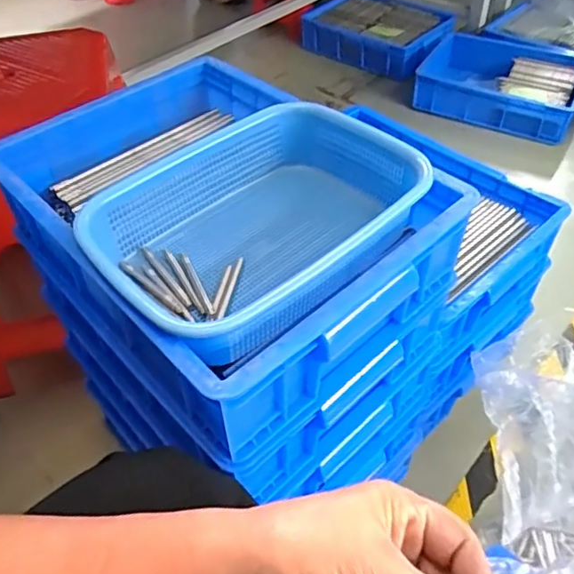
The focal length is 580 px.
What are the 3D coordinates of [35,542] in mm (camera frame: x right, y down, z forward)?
(-133, 134, 312)

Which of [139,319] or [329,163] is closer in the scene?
[139,319]

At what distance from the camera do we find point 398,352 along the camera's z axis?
1.862 ft

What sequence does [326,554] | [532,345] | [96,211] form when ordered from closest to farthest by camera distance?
[326,554], [96,211], [532,345]

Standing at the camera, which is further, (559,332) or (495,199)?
(559,332)

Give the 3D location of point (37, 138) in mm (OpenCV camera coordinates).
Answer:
(-266, -160, 594)

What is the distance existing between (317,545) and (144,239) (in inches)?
13.60

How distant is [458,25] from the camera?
1748mm

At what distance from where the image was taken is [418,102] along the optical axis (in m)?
1.512

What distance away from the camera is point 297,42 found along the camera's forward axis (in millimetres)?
1812

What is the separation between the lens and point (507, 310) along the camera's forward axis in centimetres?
84.1

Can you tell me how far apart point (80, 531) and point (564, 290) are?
968 mm

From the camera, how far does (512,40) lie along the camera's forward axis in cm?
160.4

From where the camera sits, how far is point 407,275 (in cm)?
48.3

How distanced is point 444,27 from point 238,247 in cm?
145.0

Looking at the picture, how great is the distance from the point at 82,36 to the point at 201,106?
298 millimetres

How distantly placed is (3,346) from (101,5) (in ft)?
5.182

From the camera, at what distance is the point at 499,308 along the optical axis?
0.814 meters

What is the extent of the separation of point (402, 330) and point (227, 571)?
0.324 meters

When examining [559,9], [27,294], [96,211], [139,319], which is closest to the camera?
[139,319]

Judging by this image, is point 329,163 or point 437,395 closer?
point 329,163

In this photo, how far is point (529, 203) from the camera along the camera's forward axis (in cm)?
83.9

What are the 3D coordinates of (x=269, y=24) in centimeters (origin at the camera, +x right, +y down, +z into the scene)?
(-5.4, -81.4, 171.5)
